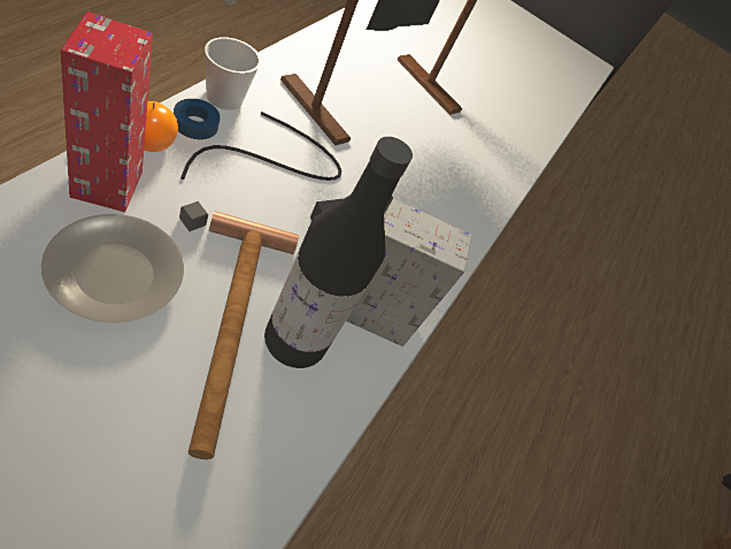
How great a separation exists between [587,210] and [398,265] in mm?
2098

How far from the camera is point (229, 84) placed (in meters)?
0.821

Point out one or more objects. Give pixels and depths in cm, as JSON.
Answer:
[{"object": "hammer", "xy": [232, 322], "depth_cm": 63.1}, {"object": "box", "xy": [105, 108], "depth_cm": 57.7}]

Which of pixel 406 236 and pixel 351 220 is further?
pixel 406 236

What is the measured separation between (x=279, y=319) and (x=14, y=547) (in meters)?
0.303

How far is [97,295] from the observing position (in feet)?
2.021

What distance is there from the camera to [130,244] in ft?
2.185

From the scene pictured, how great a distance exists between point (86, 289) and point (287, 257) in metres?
0.242

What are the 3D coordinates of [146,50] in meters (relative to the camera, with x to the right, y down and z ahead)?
(-0.222, -0.227, 0.579)

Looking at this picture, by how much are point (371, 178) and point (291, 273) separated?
6.03 inches

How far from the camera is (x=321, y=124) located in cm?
91.0

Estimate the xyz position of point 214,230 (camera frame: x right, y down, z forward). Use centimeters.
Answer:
(-18.7, -5.4, 71.1)

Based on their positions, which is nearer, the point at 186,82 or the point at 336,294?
the point at 336,294

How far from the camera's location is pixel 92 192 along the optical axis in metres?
0.671

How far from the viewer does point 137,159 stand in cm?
68.2

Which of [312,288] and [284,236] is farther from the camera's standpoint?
[284,236]

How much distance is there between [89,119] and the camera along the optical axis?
58.7 cm

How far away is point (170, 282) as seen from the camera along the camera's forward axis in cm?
64.5
